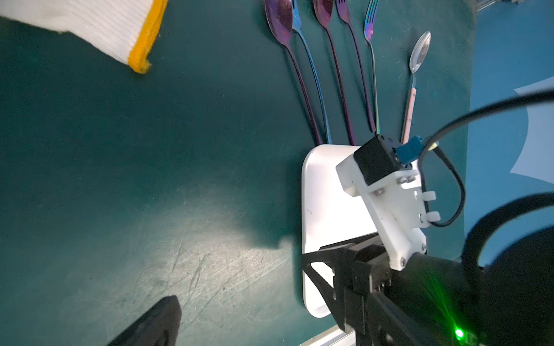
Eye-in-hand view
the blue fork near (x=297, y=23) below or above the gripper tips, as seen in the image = above
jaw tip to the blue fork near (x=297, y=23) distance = 26.8 cm
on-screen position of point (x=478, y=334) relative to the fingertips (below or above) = below
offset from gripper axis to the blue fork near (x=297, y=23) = 2.8 cm to the right, 14.1 cm up
